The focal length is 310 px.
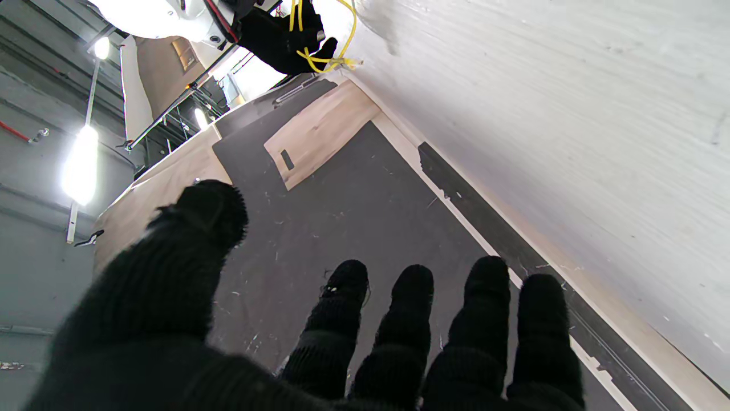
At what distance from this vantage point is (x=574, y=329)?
0.44 metres

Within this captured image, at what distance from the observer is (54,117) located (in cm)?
278.8

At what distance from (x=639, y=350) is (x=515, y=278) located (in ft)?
0.54

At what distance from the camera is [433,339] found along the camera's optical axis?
20.14 inches

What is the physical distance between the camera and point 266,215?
82.4 centimetres

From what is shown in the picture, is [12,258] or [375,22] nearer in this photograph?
[375,22]

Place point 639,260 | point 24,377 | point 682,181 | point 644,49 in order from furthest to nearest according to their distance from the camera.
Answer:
point 24,377, point 639,260, point 682,181, point 644,49

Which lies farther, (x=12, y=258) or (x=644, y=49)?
(x=12, y=258)

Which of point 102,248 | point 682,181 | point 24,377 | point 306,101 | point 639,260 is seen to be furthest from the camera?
point 24,377

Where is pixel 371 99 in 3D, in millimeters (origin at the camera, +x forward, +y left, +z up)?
(769, -20, 268)

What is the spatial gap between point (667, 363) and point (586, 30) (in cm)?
42.6

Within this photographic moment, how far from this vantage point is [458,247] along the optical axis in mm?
556

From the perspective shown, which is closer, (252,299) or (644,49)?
(644,49)

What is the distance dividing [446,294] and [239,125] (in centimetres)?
90.2

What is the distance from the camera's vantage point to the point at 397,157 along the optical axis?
0.69 meters

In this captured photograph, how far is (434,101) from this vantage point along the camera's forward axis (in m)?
0.40

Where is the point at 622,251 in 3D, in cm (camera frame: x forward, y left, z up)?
(27.8, -23.4, -3.9)

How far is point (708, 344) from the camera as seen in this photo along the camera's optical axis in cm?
26.5

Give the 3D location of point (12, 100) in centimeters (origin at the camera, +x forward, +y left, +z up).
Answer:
(256.6, 297.4, 90.5)

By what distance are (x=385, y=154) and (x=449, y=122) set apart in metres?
0.31

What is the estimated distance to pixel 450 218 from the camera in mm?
585

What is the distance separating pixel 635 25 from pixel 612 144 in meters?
0.08

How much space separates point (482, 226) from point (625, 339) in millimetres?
242
